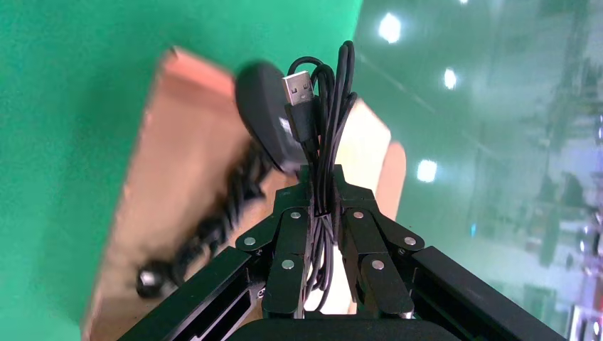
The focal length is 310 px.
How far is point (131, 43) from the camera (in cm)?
27.0
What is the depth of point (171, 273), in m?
0.300
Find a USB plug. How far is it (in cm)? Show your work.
Position in the image: (303, 99)
Opposite edges: (286, 91), (311, 85)
Size in pixels = √((311 - 286)² + (91 - 85)²) = 26 px
Physical size ≈ 1.1 cm
Depth = focal length × physical size / size in pixels = 310 × 1.1 / 26 = 13.1 cm
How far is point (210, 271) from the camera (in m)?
0.089
